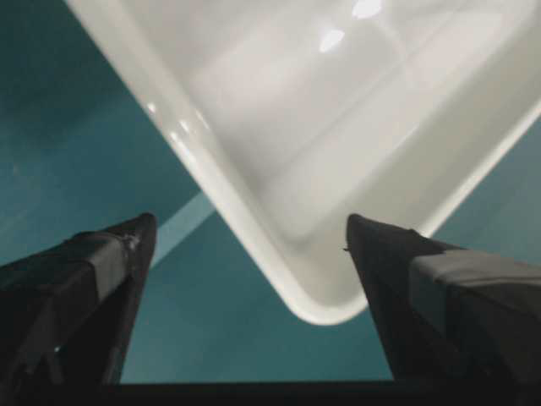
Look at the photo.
The picture puts the spot at column 168, row 94 at a depth of 231 mm.
The range from the camera to the case at column 338, row 127 is 277 mm.
The depth at the spot at column 254, row 335 is 277 mm.
The depth at the spot at column 154, row 64 is 226 mm.
The distance from the case at column 338, row 127 to the spot at column 168, row 94 is 92 mm.
When the spot at column 324, row 197 and the spot at column 538, row 165 are compared by camera distance, the farther is the spot at column 538, row 165.
